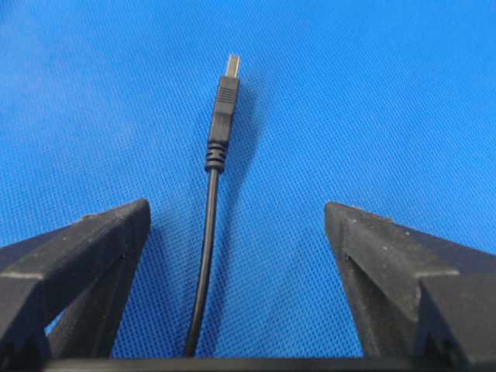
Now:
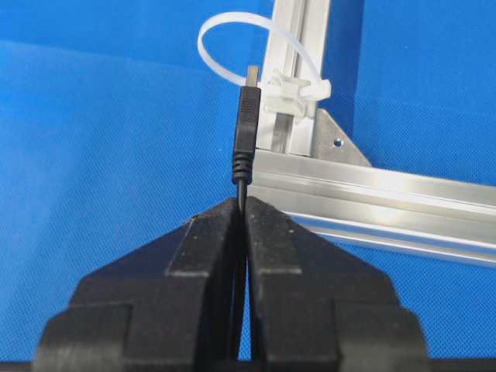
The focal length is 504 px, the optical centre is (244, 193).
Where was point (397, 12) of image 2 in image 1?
out of view
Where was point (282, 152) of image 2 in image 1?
out of view
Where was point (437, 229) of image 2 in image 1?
out of view
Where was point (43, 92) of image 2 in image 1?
out of view
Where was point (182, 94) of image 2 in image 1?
out of view
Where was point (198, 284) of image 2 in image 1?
on the gripper
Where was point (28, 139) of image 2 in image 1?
out of view
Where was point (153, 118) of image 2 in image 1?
out of view
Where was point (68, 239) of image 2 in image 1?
out of view
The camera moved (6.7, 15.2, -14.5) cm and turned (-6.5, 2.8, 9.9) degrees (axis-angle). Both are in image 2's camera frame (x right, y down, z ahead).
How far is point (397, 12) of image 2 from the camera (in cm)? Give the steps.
Same point in image 1: out of view, so can't triangulate
Estimated depth ≈ 30.4 cm
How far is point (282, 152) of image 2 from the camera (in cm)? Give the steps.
Same point in image 1: out of view, so can't triangulate
Estimated depth ≈ 23.8 cm
